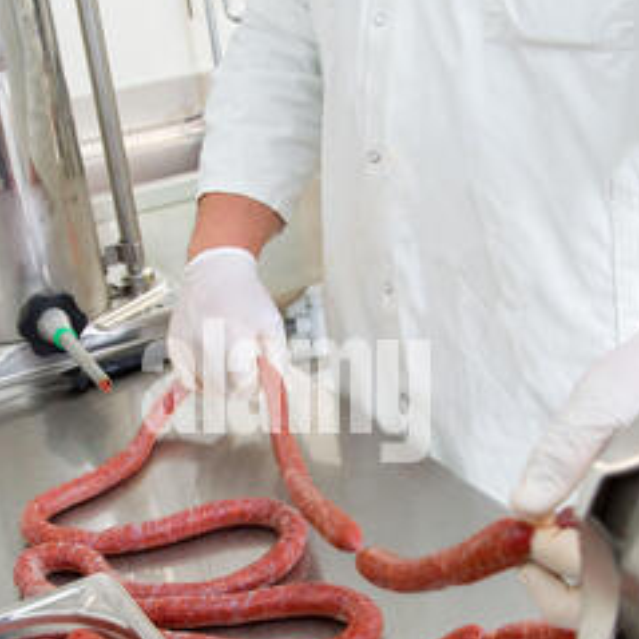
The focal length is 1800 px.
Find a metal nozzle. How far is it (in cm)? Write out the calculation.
Location: (70, 346)
Edges: (44, 314), (110, 389)
Apparent span = sqrt((110 - 44)^2 + (389 - 314)^2) = 100 px
Real span ≈ 9.0 cm
Distance from the camera = focal length * real span / apparent span = 1800 * 9.0 / 100 = 162.0 cm
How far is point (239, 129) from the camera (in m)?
1.611
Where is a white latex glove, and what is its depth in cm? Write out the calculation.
Location: (225, 324)
Edges: (223, 249), (225, 394)
Apparent span = sqrt((225 - 223)^2 + (394 - 249)^2) = 145 px
Real span ≈ 11.8 cm
Distance from the camera = focal length * real span / apparent span = 1800 * 11.8 / 145 = 146.5 cm
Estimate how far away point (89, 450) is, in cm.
154.3
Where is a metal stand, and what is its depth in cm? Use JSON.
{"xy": [97, 49], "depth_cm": 167.9}
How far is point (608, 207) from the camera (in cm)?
139.3
